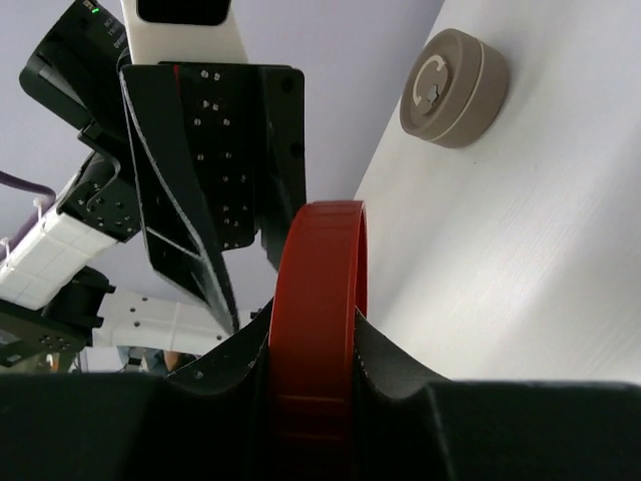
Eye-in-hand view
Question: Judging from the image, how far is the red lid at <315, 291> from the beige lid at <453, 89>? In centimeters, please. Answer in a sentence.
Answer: A straight line from the red lid at <315, 291> to the beige lid at <453, 89> would be 36.2 centimeters long.

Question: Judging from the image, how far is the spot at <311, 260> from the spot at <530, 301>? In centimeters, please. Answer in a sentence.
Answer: A straight line from the spot at <311, 260> to the spot at <530, 301> would be 27.9 centimeters long.

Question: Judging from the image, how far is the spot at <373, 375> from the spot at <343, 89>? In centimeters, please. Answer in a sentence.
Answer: A straight line from the spot at <373, 375> to the spot at <343, 89> would be 68.4 centimeters long.

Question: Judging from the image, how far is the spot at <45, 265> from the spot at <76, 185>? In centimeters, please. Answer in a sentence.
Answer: A straight line from the spot at <45, 265> to the spot at <76, 185> would be 11.9 centimeters long.

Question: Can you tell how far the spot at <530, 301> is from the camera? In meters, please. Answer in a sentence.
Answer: The spot at <530, 301> is at a depth of 0.318 meters.

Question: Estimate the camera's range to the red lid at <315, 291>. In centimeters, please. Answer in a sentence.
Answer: From the lens, the red lid at <315, 291> is about 9.7 centimeters away.

